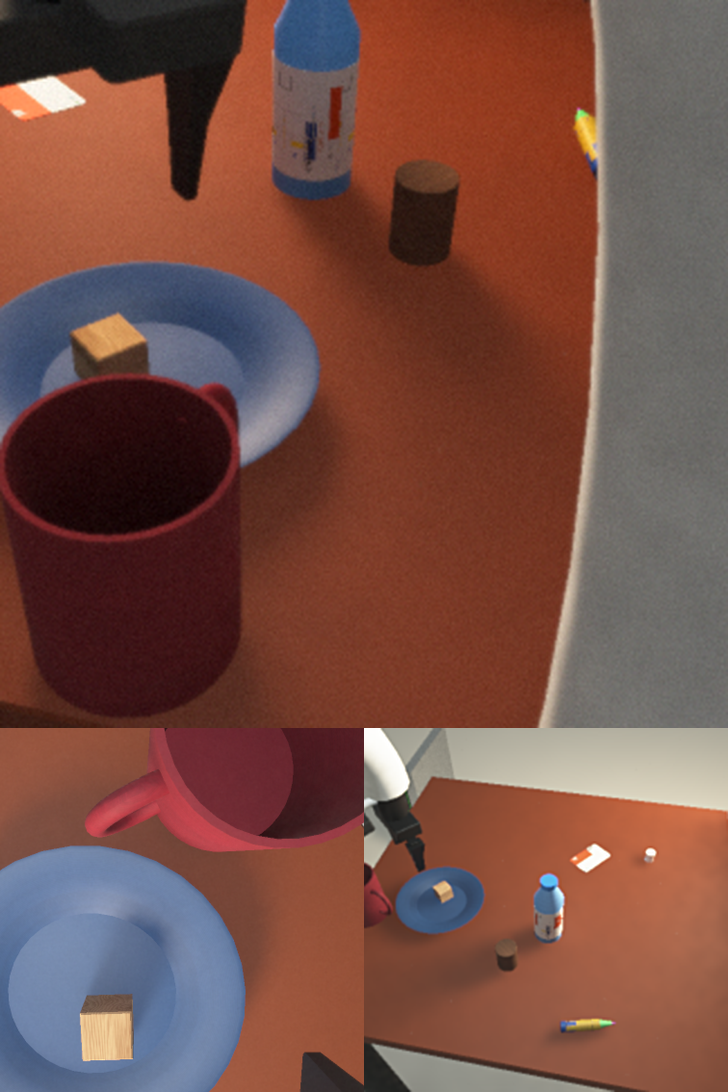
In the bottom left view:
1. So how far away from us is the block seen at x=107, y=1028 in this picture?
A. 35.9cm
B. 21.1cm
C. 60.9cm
B.
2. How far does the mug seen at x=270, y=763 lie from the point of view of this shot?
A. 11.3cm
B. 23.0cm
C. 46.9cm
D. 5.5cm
B.
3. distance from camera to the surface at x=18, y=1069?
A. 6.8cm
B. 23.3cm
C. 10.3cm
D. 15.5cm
B.
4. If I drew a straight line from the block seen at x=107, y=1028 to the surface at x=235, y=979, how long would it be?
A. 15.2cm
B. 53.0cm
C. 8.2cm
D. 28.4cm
C.
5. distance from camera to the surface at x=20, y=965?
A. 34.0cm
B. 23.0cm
B.
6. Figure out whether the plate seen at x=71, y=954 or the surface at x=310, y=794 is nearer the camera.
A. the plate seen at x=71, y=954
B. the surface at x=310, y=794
B.
